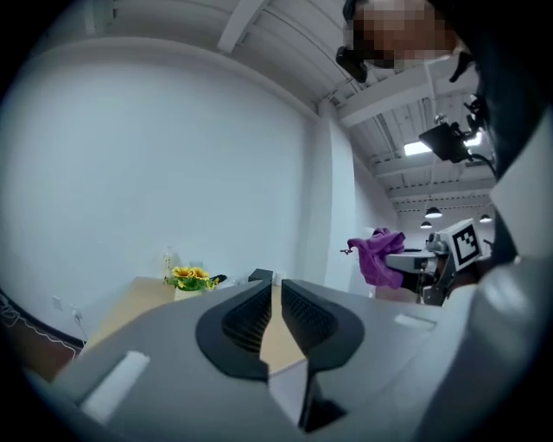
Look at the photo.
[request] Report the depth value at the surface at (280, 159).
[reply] 114.0 centimeters
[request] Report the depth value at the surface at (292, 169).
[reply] 122.5 centimeters
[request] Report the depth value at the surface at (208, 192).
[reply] 77.6 centimeters
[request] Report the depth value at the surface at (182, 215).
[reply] 68.0 centimeters
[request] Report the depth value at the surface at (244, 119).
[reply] 93.0 centimeters
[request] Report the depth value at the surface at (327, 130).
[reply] 135.3 centimeters
